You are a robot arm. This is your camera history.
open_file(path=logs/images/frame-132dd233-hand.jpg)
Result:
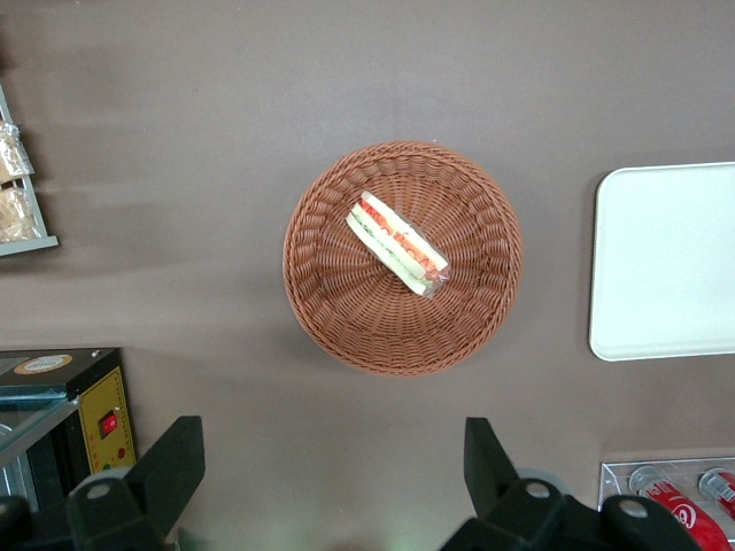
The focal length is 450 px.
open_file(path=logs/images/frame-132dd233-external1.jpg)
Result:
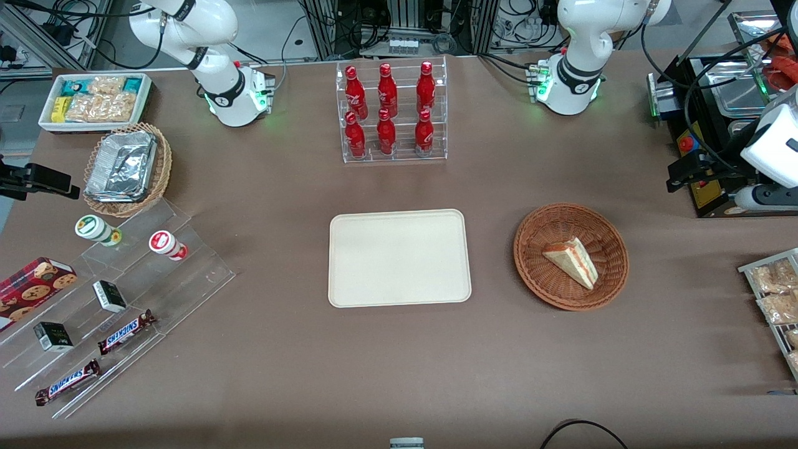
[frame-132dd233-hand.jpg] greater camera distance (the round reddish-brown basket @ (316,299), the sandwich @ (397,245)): The round reddish-brown basket
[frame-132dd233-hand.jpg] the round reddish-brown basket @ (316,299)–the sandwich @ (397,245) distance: 15.1 cm
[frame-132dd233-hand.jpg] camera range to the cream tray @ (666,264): 60.5 cm
